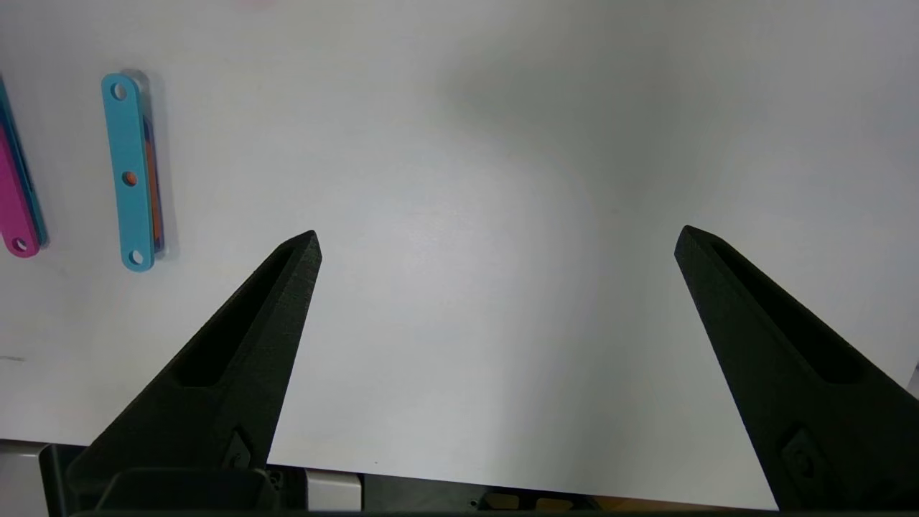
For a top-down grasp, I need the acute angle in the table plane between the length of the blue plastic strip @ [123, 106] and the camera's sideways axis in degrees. Approximately 84 degrees.
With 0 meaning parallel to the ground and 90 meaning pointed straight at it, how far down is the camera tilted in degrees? Approximately 74 degrees.
